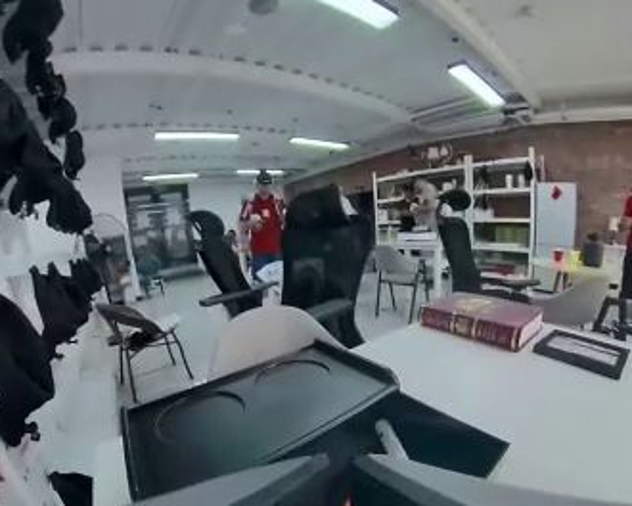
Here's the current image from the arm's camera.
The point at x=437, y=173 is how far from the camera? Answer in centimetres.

462.4 cm

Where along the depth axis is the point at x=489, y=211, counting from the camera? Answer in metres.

4.051 m

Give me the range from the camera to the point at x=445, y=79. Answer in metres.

3.449 m

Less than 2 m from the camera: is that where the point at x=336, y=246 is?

yes

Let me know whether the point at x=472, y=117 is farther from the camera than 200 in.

no

